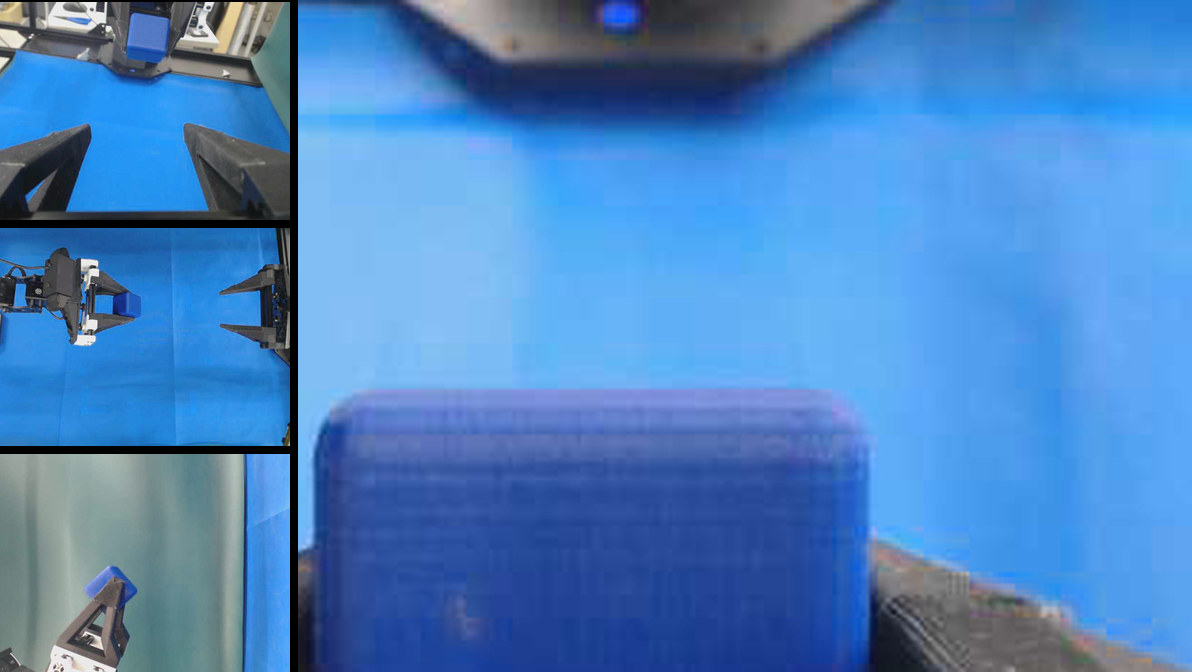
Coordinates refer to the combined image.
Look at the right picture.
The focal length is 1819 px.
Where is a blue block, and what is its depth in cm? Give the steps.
Position in the image: (595, 659)
Opposite edges: (314, 663), (866, 663)
Apparent size = 866 - 314 = 552 px
Actual size ≈ 4.2 cm
Depth = focal length · actual size / apparent size = 1819 · 4.2 / 552 = 13.8 cm
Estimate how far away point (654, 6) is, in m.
0.582
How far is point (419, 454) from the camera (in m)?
0.138
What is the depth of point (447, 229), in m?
0.549
